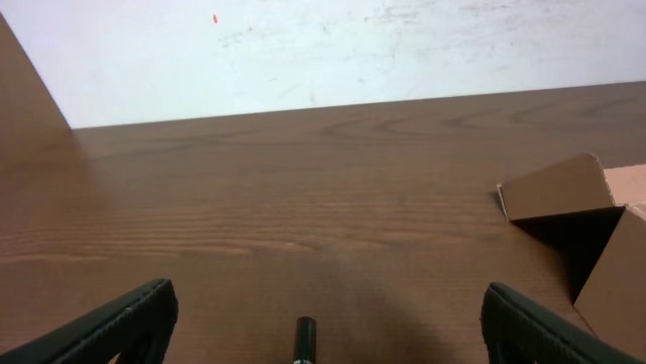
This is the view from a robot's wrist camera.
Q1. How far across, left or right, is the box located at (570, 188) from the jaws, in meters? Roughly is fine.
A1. right: 0.18 m

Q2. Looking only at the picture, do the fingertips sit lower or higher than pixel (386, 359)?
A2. higher

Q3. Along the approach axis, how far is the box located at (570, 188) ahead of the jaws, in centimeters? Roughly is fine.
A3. around 14 cm

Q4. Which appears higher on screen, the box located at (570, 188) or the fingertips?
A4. the box located at (570, 188)

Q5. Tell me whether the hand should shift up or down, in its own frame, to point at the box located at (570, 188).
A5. down

